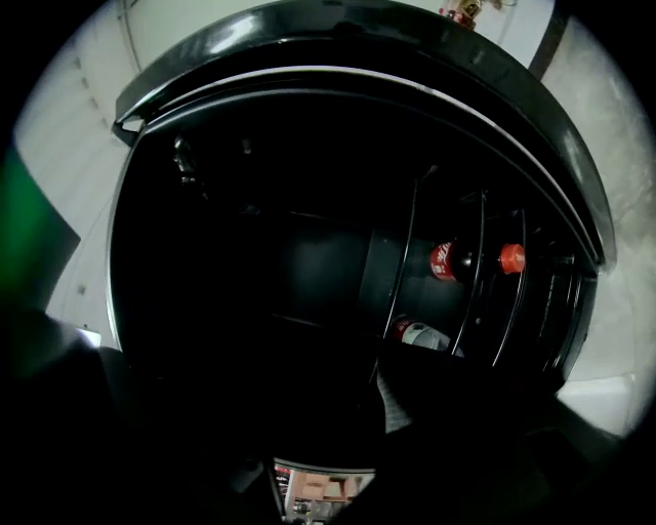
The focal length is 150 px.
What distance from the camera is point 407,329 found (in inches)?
9.84

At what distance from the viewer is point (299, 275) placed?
39.3cm

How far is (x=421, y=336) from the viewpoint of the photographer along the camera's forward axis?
0.215m

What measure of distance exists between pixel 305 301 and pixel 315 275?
7.3 cm

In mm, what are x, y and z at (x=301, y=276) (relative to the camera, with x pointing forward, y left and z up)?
(393, 71, -32)

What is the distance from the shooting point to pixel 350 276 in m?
0.392

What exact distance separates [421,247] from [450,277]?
0.179 m

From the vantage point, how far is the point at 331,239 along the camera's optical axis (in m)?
0.397

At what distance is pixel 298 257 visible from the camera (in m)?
0.395

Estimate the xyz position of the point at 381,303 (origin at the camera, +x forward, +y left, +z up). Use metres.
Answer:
(0.368, -0.129, -0.097)

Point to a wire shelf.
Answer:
(482, 292)

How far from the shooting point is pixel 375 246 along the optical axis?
14.81 inches

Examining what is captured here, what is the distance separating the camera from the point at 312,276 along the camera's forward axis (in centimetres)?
39.3
